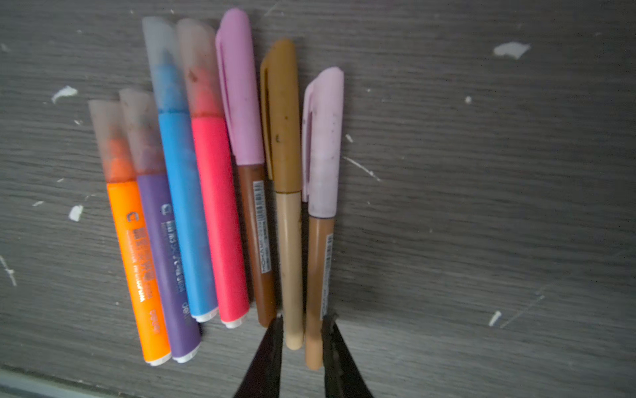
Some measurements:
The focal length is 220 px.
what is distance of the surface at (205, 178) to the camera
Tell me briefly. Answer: The depth of the surface at (205, 178) is 102 millimetres.
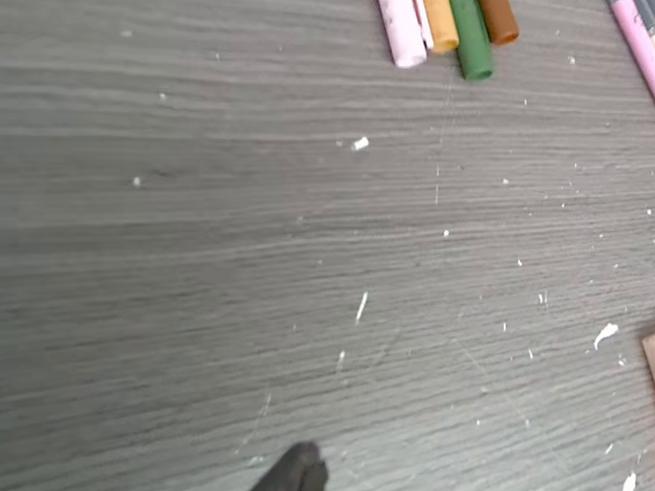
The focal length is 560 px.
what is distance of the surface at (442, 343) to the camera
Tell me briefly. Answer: The depth of the surface at (442, 343) is 219 millimetres.
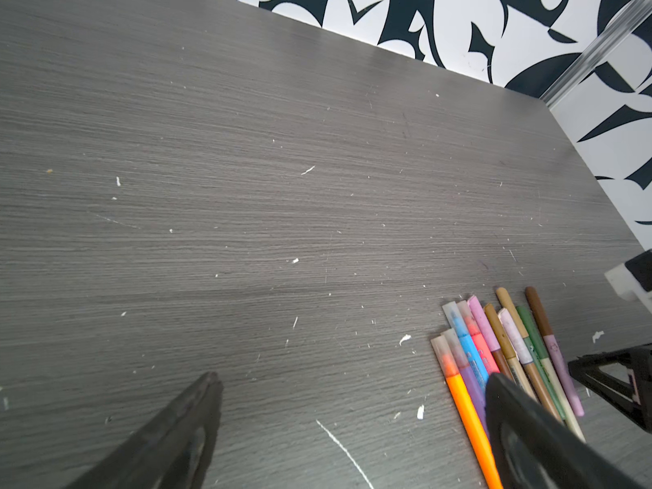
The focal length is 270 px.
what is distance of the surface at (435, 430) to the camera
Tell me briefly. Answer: The depth of the surface at (435, 430) is 247 millimetres.
